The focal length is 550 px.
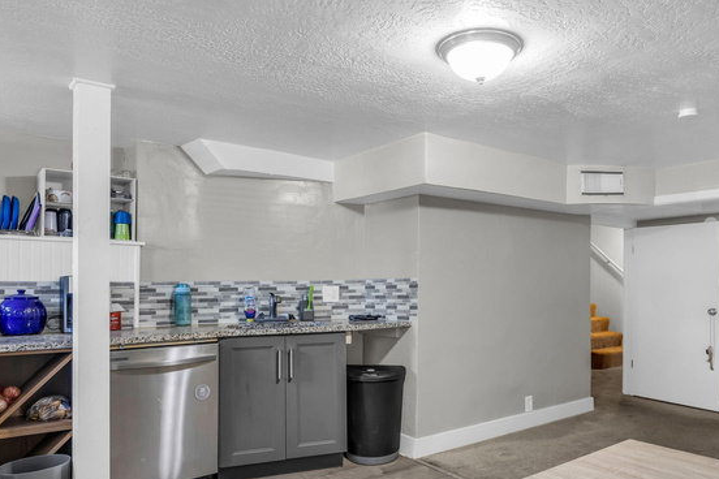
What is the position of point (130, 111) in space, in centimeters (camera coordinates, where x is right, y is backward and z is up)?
(-129, -341, 72)

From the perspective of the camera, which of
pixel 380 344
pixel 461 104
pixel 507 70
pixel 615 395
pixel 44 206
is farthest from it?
pixel 615 395

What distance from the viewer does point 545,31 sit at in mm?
2221

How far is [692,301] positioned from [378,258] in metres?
3.23

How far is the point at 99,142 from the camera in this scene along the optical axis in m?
2.97

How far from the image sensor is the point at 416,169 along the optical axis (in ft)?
12.4

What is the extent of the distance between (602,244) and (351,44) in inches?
274

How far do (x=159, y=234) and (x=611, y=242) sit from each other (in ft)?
21.9

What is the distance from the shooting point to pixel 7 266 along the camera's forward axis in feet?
11.9

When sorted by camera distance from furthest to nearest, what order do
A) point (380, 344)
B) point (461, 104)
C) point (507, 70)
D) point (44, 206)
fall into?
1. point (380, 344)
2. point (44, 206)
3. point (461, 104)
4. point (507, 70)

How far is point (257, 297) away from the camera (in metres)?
4.37

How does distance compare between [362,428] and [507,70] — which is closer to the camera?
[507,70]

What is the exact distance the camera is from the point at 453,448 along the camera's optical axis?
4144 mm

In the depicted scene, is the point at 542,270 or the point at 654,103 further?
the point at 542,270

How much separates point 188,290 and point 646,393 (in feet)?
15.5

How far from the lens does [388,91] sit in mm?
2963

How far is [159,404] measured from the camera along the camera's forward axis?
128 inches

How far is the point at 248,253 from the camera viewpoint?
4368 mm

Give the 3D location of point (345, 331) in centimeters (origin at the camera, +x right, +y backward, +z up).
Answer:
(-8, -384, -65)

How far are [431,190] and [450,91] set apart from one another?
1162 mm

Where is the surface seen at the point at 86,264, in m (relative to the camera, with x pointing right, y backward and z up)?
(-1.31, -2.84, -0.14)

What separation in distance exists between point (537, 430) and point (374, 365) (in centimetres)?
158
